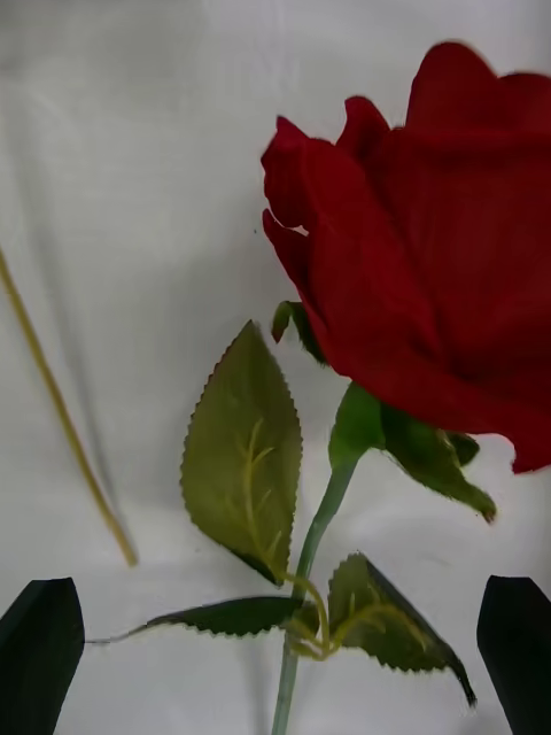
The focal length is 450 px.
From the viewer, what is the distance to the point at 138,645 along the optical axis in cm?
16.8

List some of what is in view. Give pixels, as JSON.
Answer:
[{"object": "bloom", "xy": [448, 286]}]

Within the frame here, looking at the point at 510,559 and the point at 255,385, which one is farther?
the point at 510,559

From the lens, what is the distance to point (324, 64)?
0.12 m

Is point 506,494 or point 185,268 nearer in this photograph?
point 185,268

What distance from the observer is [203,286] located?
13.1 centimetres

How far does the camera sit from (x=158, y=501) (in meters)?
0.15

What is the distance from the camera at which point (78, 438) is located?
0.14 m

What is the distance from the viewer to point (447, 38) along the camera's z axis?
0.373 ft

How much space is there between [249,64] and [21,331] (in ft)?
0.32

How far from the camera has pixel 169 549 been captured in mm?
156

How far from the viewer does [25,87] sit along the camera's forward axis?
4.60 inches

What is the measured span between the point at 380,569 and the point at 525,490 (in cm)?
5.6

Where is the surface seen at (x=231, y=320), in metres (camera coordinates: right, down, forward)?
(-0.011, -0.014, 0.134)

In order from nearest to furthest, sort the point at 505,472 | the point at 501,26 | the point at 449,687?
the point at 501,26 < the point at 505,472 < the point at 449,687

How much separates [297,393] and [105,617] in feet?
0.37

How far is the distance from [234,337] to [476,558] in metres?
0.12

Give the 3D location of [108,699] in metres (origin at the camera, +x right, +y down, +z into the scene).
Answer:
(-0.064, 0.130, 0.176)
